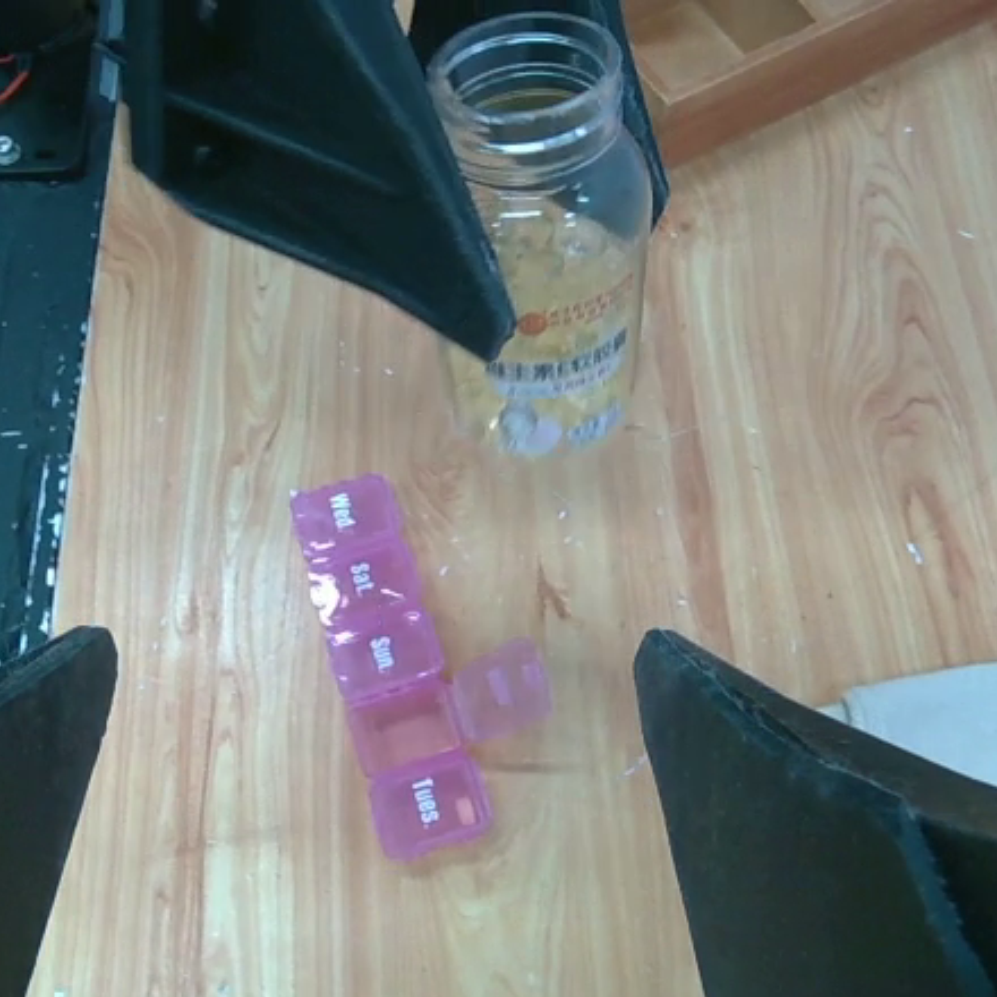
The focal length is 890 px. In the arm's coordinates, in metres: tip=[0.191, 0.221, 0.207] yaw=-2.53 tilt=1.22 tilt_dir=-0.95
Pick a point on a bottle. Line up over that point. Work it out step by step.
Bottle: pixel (524, 84)
Going straight down, the gripper lands at: (394, 766)
Error right in the picture ~ 0.028 m
Error up in the picture ~ 0.110 m
Picture right, in the arm's axes = (cos(yaw), sin(yaw)) = (cos(-2.53), sin(-2.53)) = (-0.819, -0.574)
Picture up, in the arm's axes = (-sin(yaw), cos(yaw)) = (0.574, -0.819)
Move = error right * picture right + error up * picture up = 0.028 * (-0.819, -0.574) + 0.110 * (0.574, -0.819) = (0.040, -0.106) m
Goal = tip + move = (0.191, 0.221) + (0.040, -0.106) = (0.231, 0.115) m
Distance to move = sqrt(0.040**2 + (-0.106)**2) = 0.113 m
Already lined up (within 0.02 m)? 0.113 >= 0.02, so no
